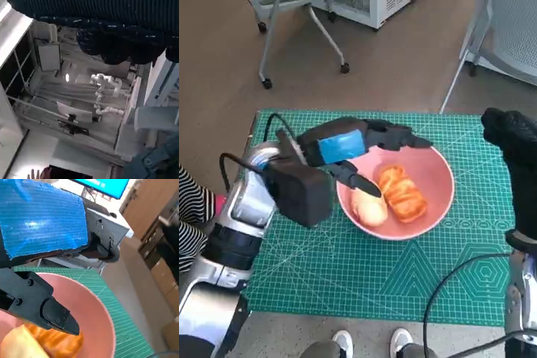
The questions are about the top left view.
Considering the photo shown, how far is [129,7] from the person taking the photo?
74 mm

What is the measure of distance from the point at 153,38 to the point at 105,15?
0.70 inches

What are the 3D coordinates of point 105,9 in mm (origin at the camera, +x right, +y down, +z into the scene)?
(5, -26, 78)

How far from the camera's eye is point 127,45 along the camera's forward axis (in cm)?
12.3

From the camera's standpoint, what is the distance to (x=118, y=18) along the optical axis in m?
0.077

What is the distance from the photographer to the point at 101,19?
0.265ft

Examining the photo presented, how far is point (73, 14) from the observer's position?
8.5 centimetres

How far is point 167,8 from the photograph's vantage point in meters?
0.070

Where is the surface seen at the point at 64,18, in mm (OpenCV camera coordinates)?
(-9, -26, 88)

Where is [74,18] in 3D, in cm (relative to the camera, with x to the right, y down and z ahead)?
(-0.5, -2.5, 8.5)

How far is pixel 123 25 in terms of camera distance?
0.078 m

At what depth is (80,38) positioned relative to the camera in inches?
4.44

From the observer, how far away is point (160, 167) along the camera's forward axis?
0.192 meters
